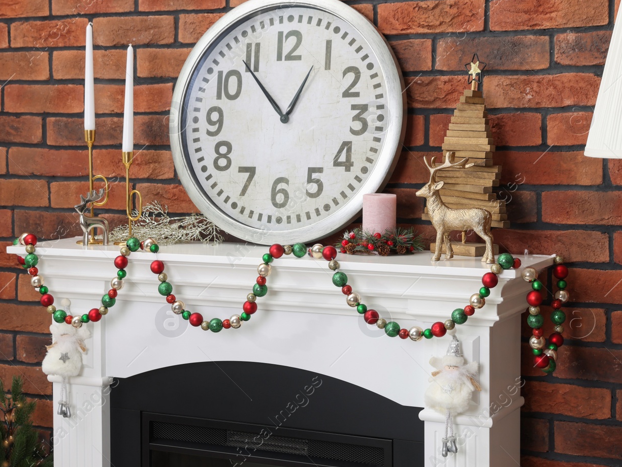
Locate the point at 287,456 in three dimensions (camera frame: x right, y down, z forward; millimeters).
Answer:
(-53, 494, 1755)

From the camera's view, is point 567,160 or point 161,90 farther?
point 161,90

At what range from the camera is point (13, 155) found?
7.04 ft

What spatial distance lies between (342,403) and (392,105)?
65cm

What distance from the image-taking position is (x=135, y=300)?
71.0 inches

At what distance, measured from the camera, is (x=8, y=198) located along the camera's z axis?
2.17 metres

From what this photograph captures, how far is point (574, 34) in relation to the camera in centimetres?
166

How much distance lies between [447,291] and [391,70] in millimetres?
523

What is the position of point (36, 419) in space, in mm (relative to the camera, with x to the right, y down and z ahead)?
(-773, 523, 2192)

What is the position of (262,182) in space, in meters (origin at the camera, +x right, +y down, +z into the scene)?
(-0.11, -0.12, 1.85)

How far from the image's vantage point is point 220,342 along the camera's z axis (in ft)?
5.77

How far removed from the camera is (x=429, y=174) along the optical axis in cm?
176

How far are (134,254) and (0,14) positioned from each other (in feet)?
2.97

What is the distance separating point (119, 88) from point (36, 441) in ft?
3.09

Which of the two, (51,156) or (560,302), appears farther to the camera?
(51,156)

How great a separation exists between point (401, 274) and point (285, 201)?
426mm

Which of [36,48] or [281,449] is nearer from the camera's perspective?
[281,449]

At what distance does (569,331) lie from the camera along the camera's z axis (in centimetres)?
171

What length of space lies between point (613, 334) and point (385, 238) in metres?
0.52

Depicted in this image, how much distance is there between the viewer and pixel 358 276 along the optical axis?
157cm

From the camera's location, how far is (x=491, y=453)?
1573 millimetres
